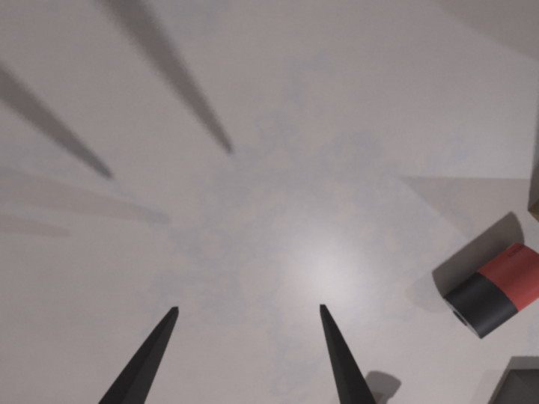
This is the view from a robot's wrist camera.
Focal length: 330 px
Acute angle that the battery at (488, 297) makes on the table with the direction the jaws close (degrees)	39
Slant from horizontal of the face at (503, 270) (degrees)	80
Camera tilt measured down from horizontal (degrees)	67
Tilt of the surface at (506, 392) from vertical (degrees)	0
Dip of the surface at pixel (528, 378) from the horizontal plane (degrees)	90
